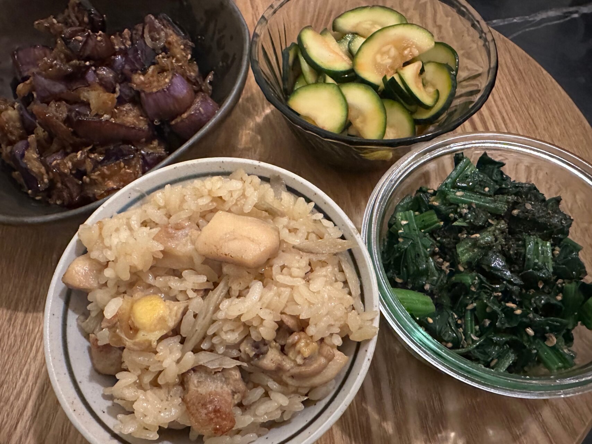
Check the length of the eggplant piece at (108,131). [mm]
37 mm
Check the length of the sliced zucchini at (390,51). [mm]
40 mm
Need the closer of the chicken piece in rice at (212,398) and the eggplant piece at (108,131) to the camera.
The chicken piece in rice
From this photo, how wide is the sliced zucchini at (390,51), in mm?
21 mm
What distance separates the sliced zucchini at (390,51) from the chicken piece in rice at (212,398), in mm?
179 mm
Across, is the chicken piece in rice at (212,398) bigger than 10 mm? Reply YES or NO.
YES
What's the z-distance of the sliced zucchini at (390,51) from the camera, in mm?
271 mm
